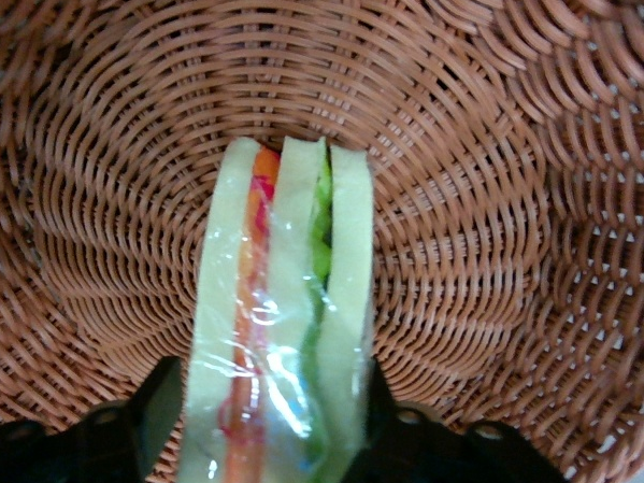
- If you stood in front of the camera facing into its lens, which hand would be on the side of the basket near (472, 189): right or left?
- left
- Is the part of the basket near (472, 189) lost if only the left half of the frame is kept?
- yes
